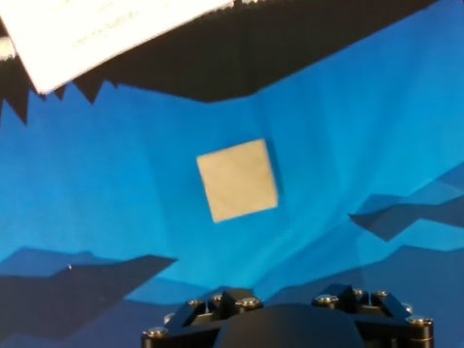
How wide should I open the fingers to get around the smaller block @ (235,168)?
roughly 60 millimetres

